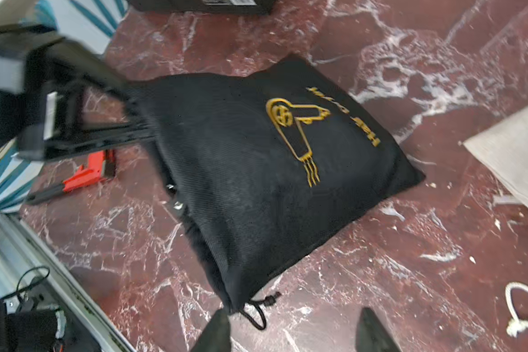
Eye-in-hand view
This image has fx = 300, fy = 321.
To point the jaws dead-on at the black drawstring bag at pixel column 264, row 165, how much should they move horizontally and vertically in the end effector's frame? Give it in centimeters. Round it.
Left by 2 centimeters, down by 2 centimeters

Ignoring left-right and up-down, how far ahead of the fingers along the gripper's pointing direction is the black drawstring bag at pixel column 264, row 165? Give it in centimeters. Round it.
13 centimeters

